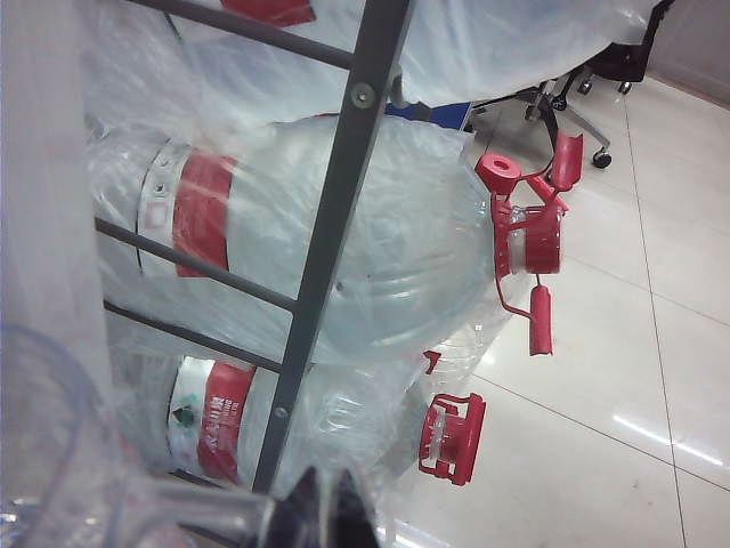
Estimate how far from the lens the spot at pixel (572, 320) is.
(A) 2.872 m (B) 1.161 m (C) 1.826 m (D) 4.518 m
B
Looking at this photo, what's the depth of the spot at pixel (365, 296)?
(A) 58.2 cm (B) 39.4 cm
B
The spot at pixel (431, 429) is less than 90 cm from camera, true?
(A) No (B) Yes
B
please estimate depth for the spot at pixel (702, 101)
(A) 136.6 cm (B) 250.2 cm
B
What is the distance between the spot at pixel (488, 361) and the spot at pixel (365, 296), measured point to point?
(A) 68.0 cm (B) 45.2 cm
A
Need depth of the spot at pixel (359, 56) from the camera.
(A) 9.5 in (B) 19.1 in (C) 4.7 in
A
